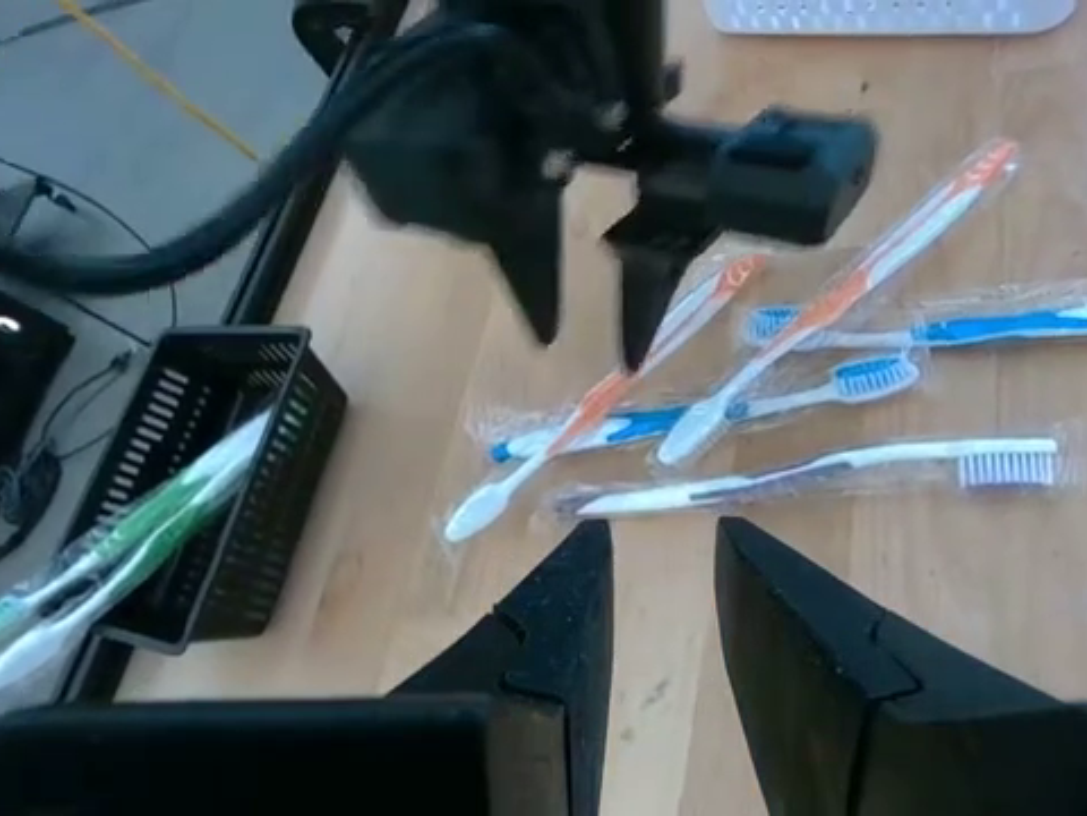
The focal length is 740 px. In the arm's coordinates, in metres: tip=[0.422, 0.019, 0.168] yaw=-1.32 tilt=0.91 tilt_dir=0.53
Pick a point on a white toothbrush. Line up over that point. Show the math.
White toothbrush: pixel (983, 171)
Going straight down, the gripper lands at: (795, 703)
Gap right in the image: about 0.106 m
Gap up in the image: about 0.198 m
Image right, in the arm's axes = (cos(yaw), sin(yaw)) = (cos(-1.32), sin(-1.32)) = (0.248, -0.969)
Image up, in the arm's axes = (-sin(yaw), cos(yaw)) = (0.969, 0.248)
Move = gap right * image right + gap up * image up = 0.106 * (0.248, -0.969) + 0.198 * (0.969, 0.248) = (0.218, -0.054) m
New position = tip + move = (0.422, 0.019) + (0.218, -0.054) = (0.640, -0.035) m
Distance to move = sqrt(0.218^2 + (-0.054)^2) = 0.225 m
Lined up before moving (within 0.02 m)? 0.225 >= 0.02, so no
